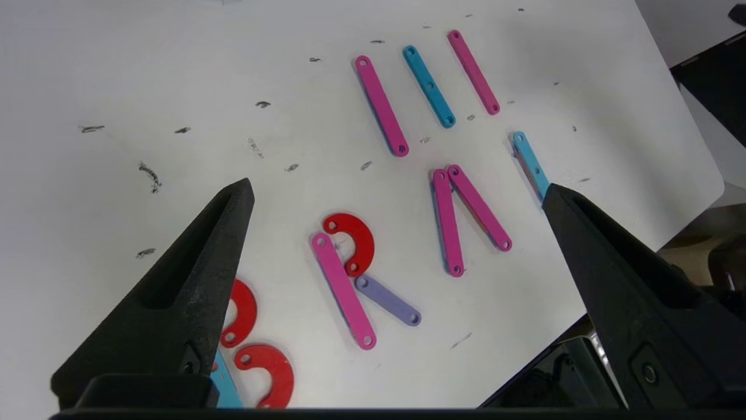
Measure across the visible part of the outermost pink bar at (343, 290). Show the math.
Physical span: about 13.3 cm
Edge pixels: (317, 233), (370, 348)
Apparent span = sqrt((370 - 317)^2 + (348 - 233)^2) = 127 px
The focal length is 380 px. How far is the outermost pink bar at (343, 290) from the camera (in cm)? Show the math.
Depth = focal length * physical span / apparent span = 380 * 13.3 / 127 = 39.8 cm
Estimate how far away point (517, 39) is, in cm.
56.7
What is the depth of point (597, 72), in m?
0.618
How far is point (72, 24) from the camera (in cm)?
36.4
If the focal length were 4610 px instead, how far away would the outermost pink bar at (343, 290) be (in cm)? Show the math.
Depth = focal length * physical span / apparent span = 4610 * 13.3 / 127 = 482.8 cm
